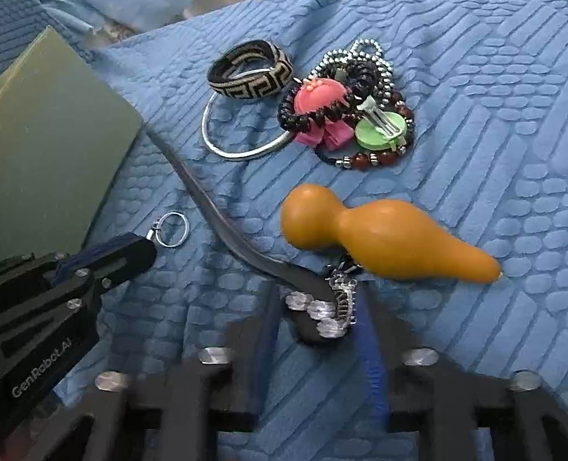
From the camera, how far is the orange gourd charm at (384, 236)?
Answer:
The image puts the orange gourd charm at (384, 236) at a depth of 116 mm.
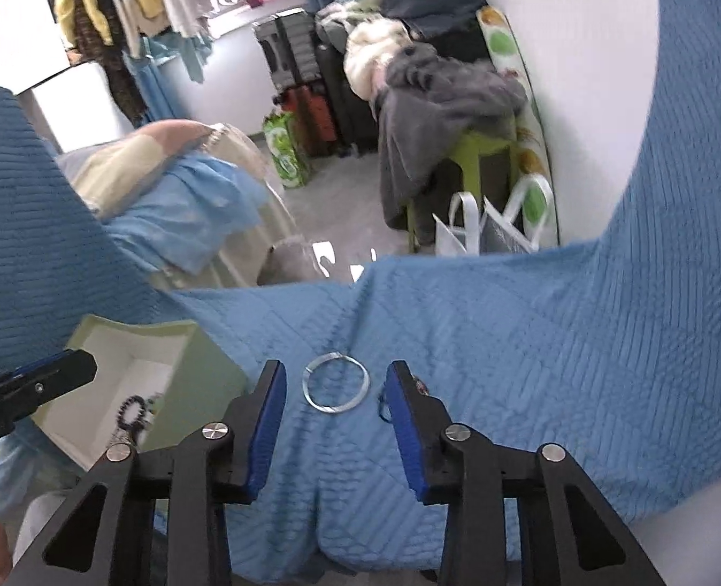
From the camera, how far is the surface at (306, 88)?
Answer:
The image puts the surface at (306, 88) at a depth of 1384 mm.
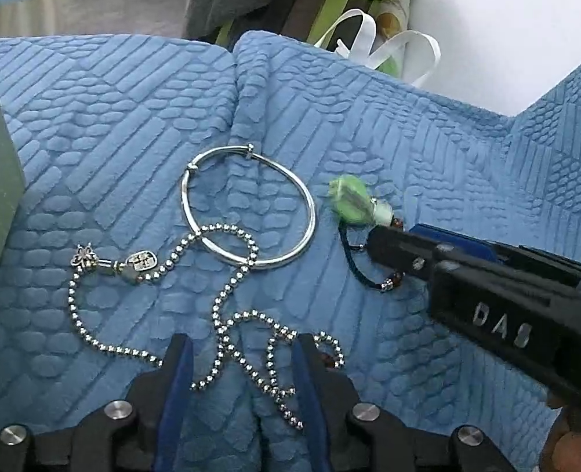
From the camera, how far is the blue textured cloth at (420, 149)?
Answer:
The image puts the blue textured cloth at (420, 149) at a depth of 263 mm.
